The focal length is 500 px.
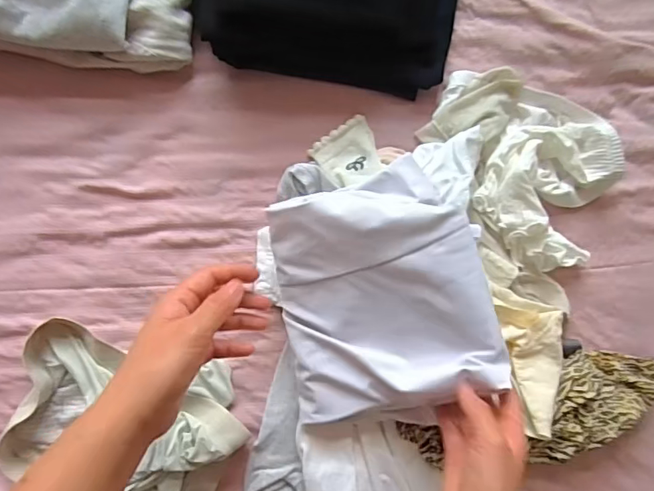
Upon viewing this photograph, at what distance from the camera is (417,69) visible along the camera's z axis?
540mm

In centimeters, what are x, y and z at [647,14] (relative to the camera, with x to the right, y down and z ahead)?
(38.0, -27.4, 59.2)

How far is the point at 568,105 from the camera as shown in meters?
0.565

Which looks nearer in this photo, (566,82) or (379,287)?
(379,287)

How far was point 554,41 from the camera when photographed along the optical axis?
564mm

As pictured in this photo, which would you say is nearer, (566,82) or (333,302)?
(333,302)

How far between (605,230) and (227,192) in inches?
17.02

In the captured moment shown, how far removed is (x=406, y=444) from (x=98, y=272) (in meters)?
0.359

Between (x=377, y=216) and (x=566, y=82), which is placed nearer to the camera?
(x=377, y=216)

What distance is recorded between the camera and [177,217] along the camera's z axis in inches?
20.40

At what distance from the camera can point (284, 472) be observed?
20.08 inches

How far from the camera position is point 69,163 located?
504 mm

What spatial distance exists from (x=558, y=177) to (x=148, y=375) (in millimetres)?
477

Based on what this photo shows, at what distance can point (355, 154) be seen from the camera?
1.737 ft

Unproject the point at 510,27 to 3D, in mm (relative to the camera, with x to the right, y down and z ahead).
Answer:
(207, -246, 565)

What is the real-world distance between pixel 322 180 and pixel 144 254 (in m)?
0.198

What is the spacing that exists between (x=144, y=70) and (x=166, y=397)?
345mm

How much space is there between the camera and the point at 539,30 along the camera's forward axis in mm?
564

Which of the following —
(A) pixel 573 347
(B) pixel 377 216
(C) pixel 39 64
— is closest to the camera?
(B) pixel 377 216

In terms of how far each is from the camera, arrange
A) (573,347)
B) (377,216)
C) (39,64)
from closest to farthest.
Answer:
(377,216) < (39,64) < (573,347)

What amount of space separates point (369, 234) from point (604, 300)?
31.9 cm

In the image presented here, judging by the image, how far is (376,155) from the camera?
0.533m

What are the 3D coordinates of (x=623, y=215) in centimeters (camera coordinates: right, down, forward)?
(34.5, -3.4, 58.2)
